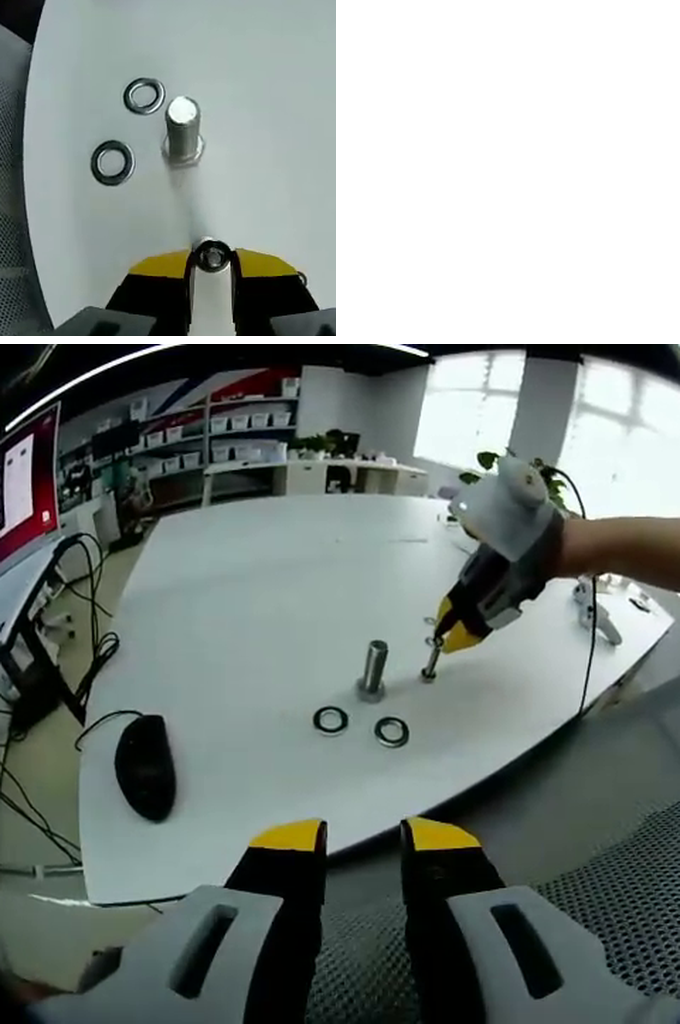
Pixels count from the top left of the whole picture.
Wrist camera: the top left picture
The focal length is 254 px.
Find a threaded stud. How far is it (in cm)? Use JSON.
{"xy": [183, 130], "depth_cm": 13.7}
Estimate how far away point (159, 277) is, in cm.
8.1
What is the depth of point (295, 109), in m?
0.218
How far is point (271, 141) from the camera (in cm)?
20.5
